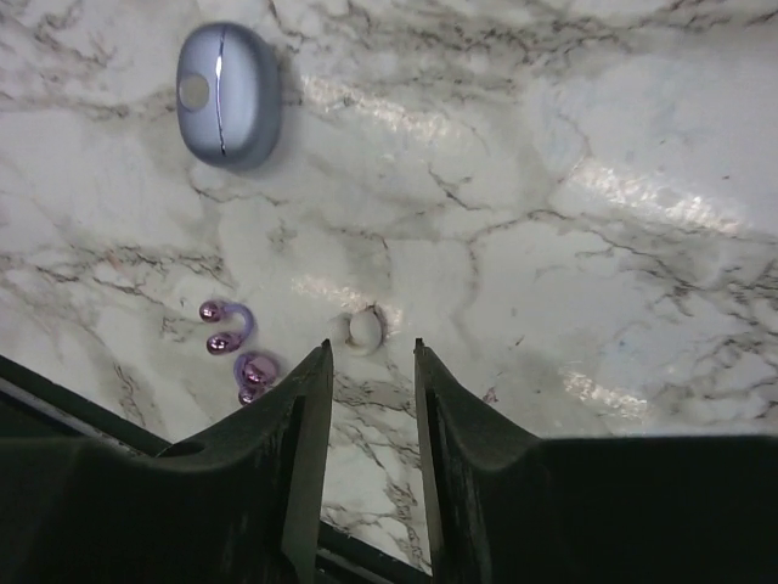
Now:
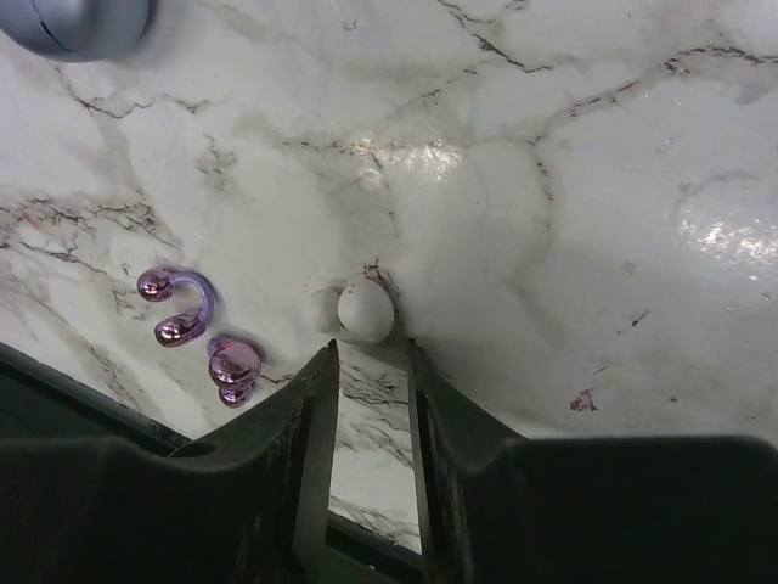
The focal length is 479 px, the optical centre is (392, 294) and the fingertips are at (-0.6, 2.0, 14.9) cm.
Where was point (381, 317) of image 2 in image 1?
[374, 335]
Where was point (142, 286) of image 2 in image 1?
[203, 310]
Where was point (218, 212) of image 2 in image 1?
[273, 266]
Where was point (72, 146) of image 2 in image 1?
[175, 215]
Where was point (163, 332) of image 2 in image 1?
[212, 343]
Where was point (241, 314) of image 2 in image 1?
[269, 337]
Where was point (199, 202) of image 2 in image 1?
[261, 258]
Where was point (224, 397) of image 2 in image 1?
[242, 398]
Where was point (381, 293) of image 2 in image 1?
[375, 322]
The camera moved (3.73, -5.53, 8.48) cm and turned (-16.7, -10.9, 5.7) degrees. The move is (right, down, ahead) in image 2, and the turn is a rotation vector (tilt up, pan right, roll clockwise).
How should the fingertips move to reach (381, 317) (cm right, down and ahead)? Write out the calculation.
Same point in image 1: (374, 335)
Lens distortion: small
With the camera's turn undone = (374, 335) rotated by (16.7, 10.9, -5.7) degrees = (464, 190)
Parallax in y = 190 - 317 = -127 px
Pixels from centre = 190 - 294 = -104 px
Depth = (focal length * move down - pixels from centre * move ahead) / parallax = (479 * (-5.53) - (-104) * 8.48) / (-127) = (-2648.87 - (-881.92)) / (-127) = -1766.95 / (-127) = 13.9 cm
Right of the camera = (x - centre x) * depth / focal length = (381 - 392) * 13.9 / 479 = -0.3 cm
Down from the camera = (y - centre y) * depth / focal length = (317 - 294) * 13.9 / 479 = 0.7 cm
Offset = (right, down, depth) - fingertips = (-0.3, 0.7, 13.9) - (-0.6, 2.0, 14.9) = (0.3, -1.3, -1.0) cm
Would closing now pinch that exact spot? maybe
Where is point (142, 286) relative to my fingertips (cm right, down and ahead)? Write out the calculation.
Same point in image 1: (203, 310)
Lens distortion: small
With the camera's turn undone = (203, 310) rotated by (16.7, 10.9, -5.7) degrees = (294, 185)
Parallax in x = 294 - 142 = 152 px
Pixels from centre = 294 - 392 = -98 px
Depth = (focal length * move right - pixels from centre * move ahead) / parallax = (479 * 3.73 - (-98) * 8.48) / 152 = (1786.67 - (-831.04)) / 152 = 2617.71 / 152 = 17.2 cm
Right of the camera = (x - centre x) * depth / focal length = (142 - 392) * 17.2 / 479 = -9.0 cm
Down from the camera = (y - centre y) * depth / focal length = (286 - 294) * 17.2 / 479 = -0.3 cm
Offset = (right, down, depth) - fingertips = (-9.0, -0.3, 17.2) - (-0.6, 2.0, 14.9) = (-8.4, -2.3, 2.3) cm
Would closing now pinch that exact spot? no
